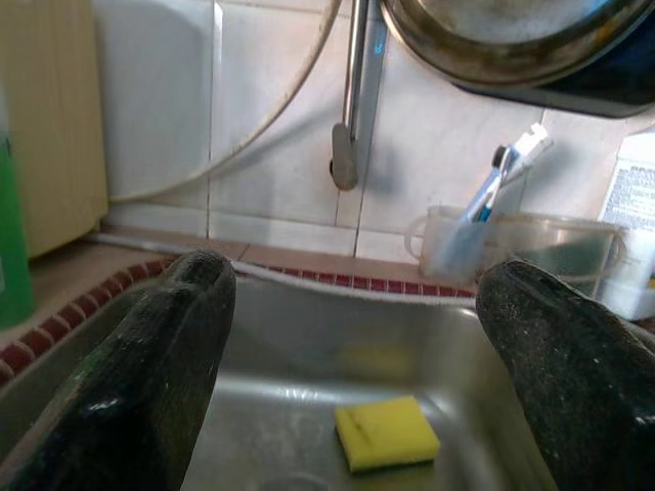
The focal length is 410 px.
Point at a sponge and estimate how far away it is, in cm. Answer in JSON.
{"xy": [383, 434], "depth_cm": 42.8}
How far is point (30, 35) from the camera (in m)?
0.344
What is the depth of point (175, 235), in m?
0.525
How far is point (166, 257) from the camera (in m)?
0.463
